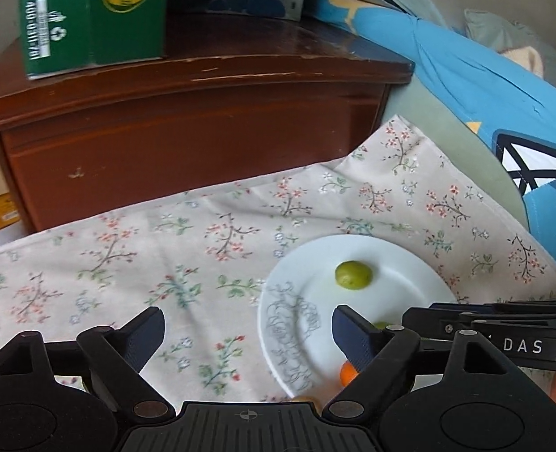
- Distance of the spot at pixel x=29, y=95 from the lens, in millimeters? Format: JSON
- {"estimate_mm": 188}
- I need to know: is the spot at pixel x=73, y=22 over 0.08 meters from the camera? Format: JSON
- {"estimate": true}
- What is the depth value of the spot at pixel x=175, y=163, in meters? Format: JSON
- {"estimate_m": 0.326}
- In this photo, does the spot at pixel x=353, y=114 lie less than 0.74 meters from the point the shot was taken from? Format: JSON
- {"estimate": true}
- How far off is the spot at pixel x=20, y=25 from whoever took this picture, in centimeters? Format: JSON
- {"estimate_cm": 15.7}
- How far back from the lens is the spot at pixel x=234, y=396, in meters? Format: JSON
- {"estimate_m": 0.228}
